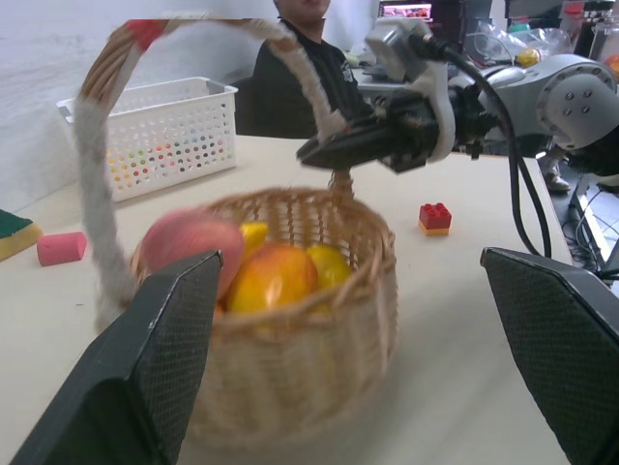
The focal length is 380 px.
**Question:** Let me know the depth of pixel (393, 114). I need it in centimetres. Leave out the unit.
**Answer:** 27.9

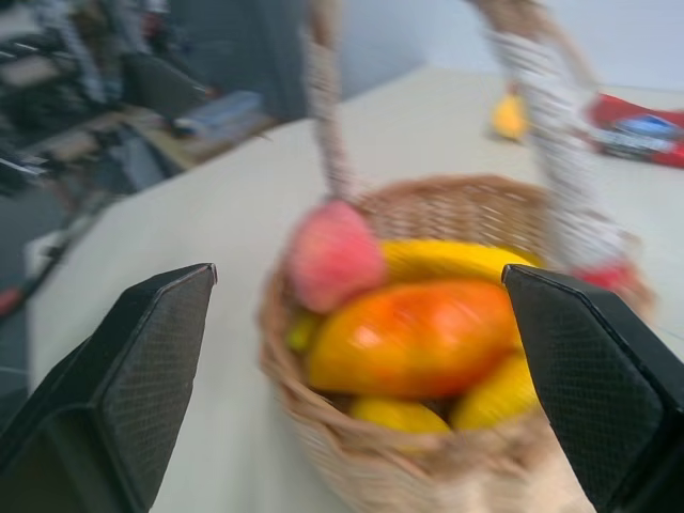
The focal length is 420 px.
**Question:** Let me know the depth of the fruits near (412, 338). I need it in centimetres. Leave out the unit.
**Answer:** 19.7

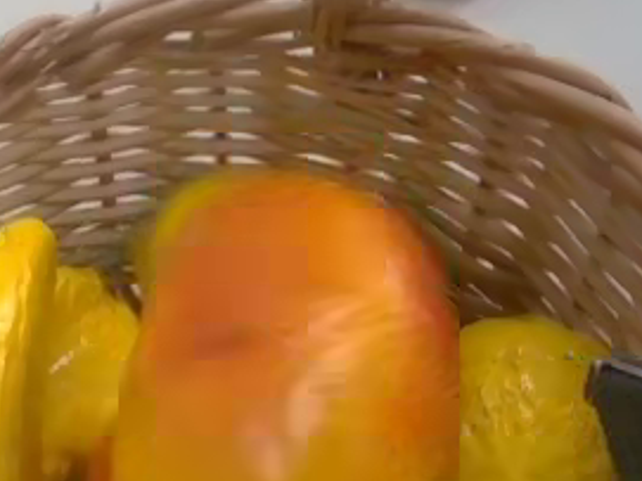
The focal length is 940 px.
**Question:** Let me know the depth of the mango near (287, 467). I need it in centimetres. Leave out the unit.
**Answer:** 13.4

